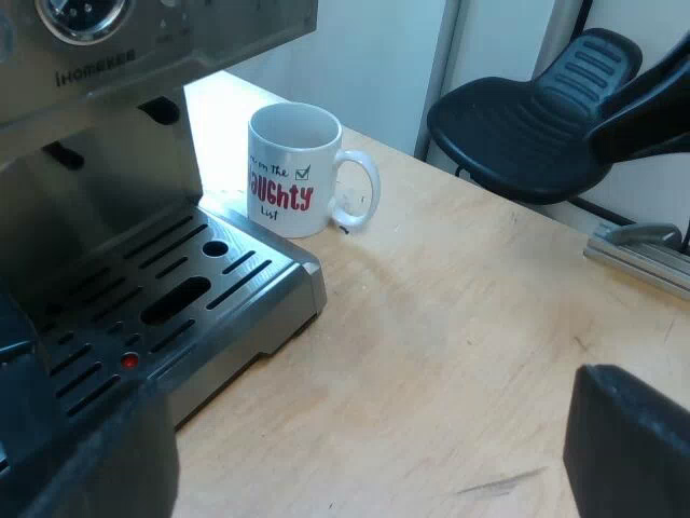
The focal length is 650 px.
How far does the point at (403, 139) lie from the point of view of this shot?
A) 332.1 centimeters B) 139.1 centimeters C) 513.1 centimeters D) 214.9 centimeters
B)

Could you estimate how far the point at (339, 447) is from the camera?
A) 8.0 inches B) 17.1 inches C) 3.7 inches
B)

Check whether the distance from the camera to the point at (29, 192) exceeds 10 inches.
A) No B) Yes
B)

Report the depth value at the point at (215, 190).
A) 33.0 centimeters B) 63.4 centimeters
B)

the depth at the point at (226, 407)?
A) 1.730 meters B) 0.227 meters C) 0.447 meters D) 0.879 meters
C)

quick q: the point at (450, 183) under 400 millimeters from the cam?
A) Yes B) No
B)

